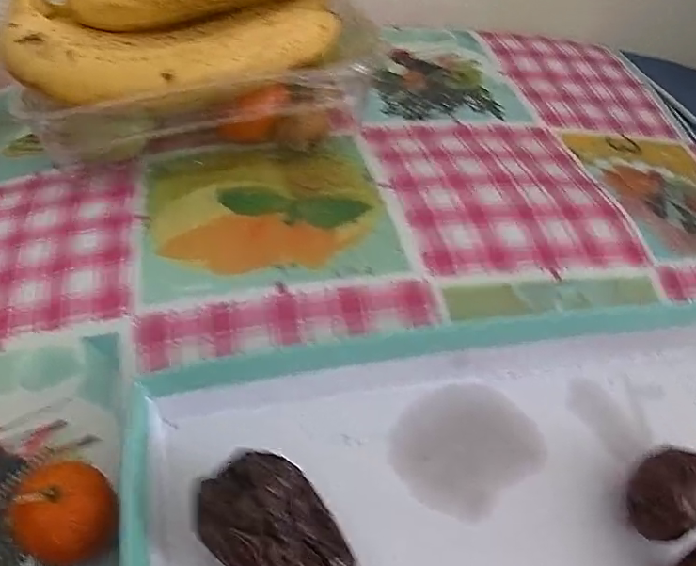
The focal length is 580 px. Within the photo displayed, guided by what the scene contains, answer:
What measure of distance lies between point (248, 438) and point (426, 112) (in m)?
0.229

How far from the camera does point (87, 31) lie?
0.259 metres

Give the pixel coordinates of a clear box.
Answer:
(198, 116)

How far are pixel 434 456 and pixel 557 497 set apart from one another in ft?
0.158

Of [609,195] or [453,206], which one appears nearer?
[453,206]

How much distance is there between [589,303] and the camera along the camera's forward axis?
240 millimetres

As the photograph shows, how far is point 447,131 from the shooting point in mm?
324

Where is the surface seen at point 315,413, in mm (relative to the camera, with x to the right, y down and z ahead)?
(-11, 46, 199)

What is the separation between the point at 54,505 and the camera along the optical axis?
0.482 feet

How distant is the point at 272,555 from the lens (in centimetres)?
14.4

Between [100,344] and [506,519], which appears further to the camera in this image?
[100,344]

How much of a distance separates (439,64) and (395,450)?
28.0 cm

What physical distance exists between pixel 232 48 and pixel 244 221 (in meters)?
0.084

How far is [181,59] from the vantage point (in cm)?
24.4

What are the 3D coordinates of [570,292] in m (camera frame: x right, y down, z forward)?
(0.098, -0.001, 0.242)

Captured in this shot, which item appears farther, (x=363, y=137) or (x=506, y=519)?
(x=363, y=137)

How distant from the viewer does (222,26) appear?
26.5 centimetres

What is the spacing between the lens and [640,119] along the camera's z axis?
365 mm
